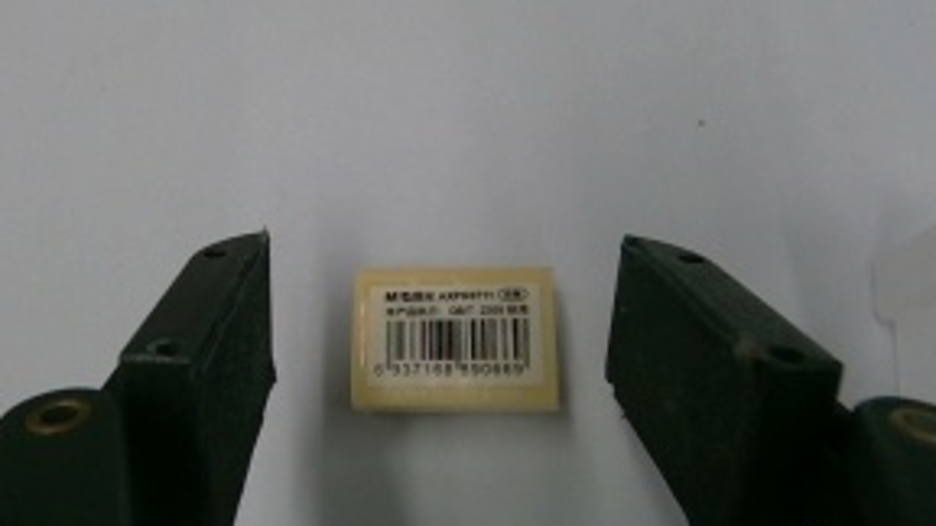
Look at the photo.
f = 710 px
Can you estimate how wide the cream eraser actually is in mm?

22mm.

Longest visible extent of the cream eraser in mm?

31mm.

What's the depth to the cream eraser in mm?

113mm.

